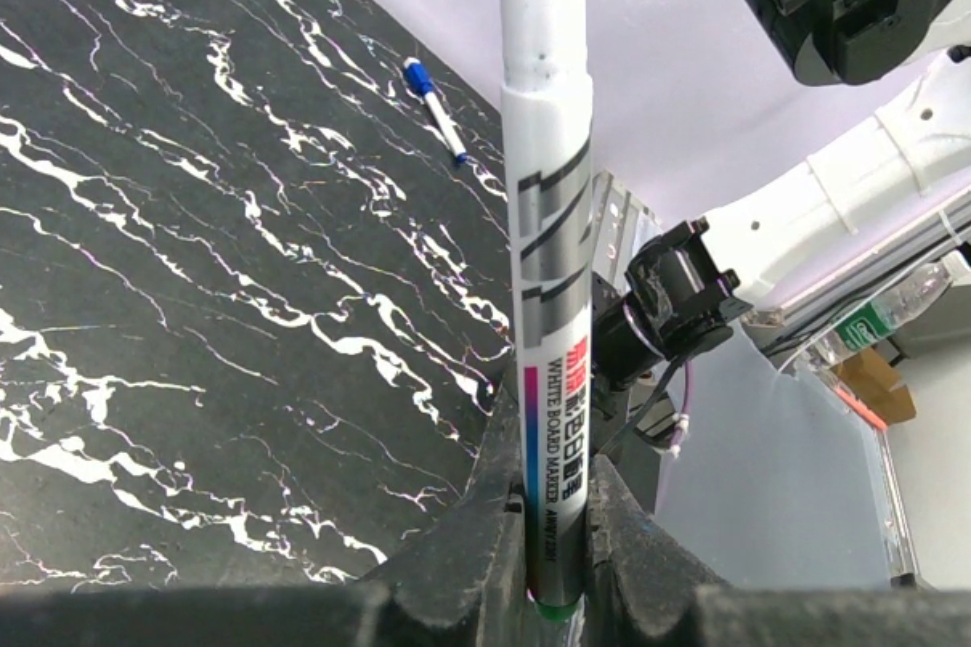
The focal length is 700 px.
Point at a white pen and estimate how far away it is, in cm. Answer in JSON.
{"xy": [416, 73], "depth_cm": 61.7}
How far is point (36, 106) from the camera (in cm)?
36.2
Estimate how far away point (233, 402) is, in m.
0.356
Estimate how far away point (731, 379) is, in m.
0.760
